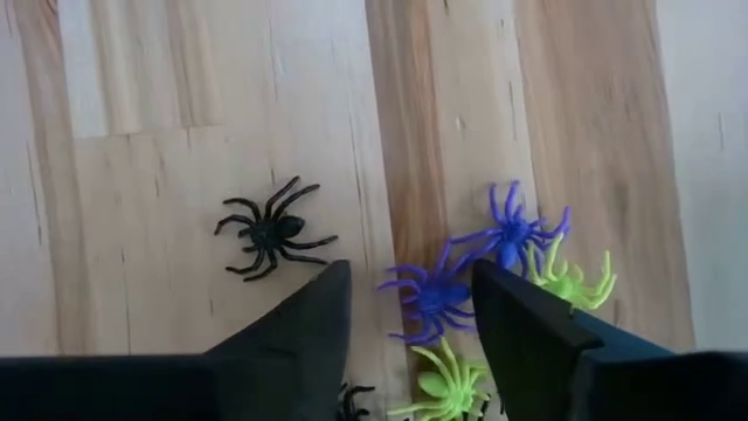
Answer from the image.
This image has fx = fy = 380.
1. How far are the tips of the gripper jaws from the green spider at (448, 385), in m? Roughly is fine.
The gap is 0.03 metres.
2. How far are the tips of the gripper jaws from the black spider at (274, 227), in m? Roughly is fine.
The gap is 0.04 metres.
